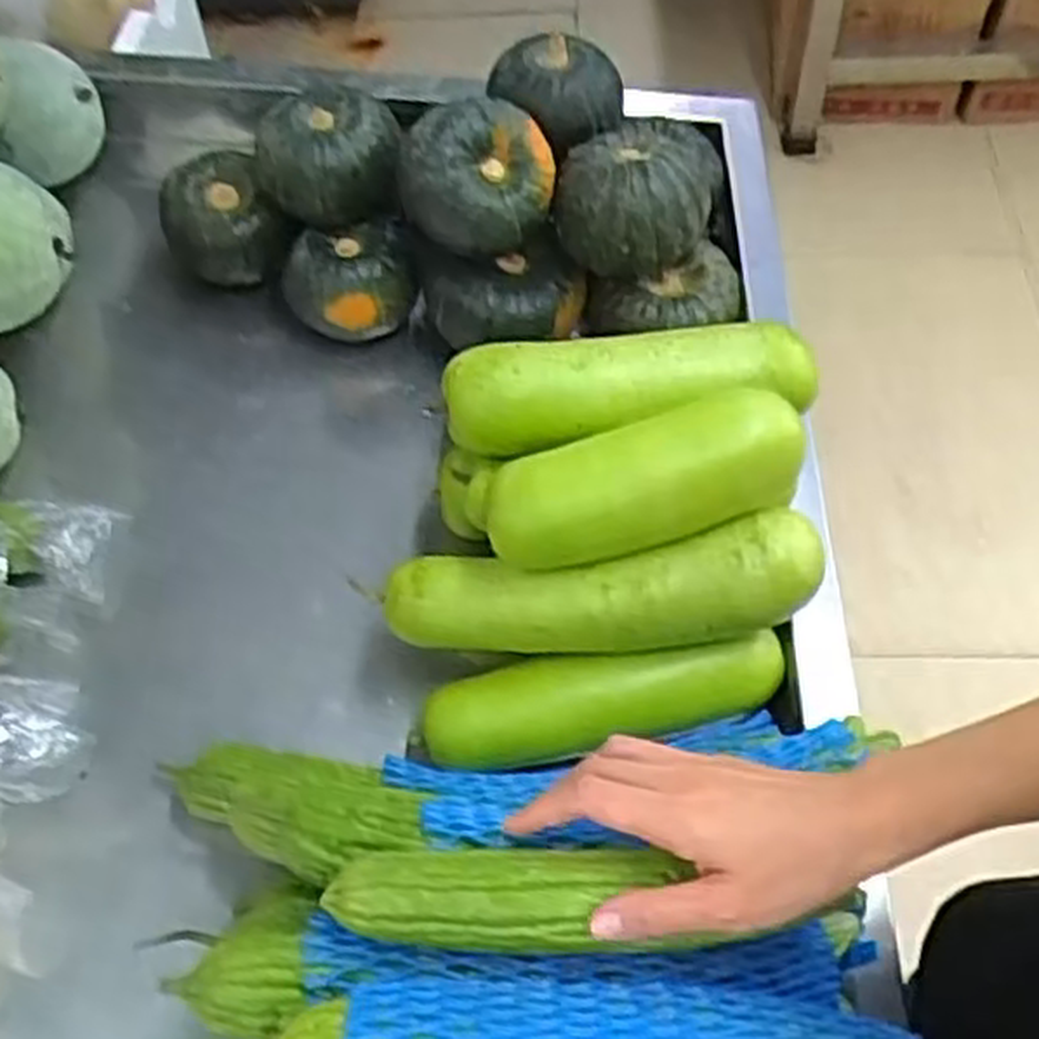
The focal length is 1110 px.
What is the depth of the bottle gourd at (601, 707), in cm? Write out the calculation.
Endpoints: (417, 728), (784, 675)
Actual size ≈ 22.6 cm
Size in pixels = √((784 - 417)² + (728 - 675)²) = 371 px
Distance = focal length × actual size / size in pixels = 1110 × 22.6 / 371 = 67.6 cm
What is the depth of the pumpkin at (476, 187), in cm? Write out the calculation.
Endpoints: (479, 95), (478, 258)
Actual size ≈ 12.0 cm
Size in pixels = √((479 - 478)² + (258 - 95)²) = 163 px
Distance = focal length × actual size / size in pixels = 1110 × 12.0 / 163 = 81.7 cm
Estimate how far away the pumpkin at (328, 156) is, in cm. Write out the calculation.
Endpoints: (327, 83), (327, 230)
Actual size ≈ 11.4 cm
Size in pixels = 230 - 83 = 147 px
Distance = focal length × actual size / size in pixels = 1110 × 11.4 / 147 = 86.1 cm
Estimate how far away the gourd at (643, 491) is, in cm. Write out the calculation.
Endpoints: (486, 535), (804, 431)
Actual size ≈ 19.4 cm
Size in pixels = √((804 - 486)² + (535 - 431)²) = 335 px
Distance = focal length × actual size / size in pixels = 1110 × 19.4 / 335 = 64.3 cm
